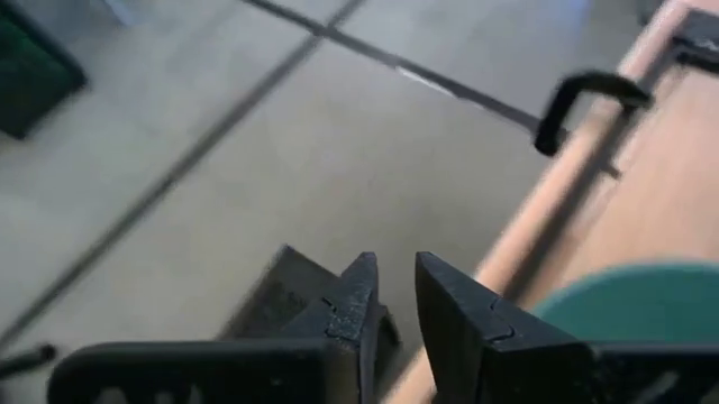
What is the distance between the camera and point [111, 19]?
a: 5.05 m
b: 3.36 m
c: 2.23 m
c
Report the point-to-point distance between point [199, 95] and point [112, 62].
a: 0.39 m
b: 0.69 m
b
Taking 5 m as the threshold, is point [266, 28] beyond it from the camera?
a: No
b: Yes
a
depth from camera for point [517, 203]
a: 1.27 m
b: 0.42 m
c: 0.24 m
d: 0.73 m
a
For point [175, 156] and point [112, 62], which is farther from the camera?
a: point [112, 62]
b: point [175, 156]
a
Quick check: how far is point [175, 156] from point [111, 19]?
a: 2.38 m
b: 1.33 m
b
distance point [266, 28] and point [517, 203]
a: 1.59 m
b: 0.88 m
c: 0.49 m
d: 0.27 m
a
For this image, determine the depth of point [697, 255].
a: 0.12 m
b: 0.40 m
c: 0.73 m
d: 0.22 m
d
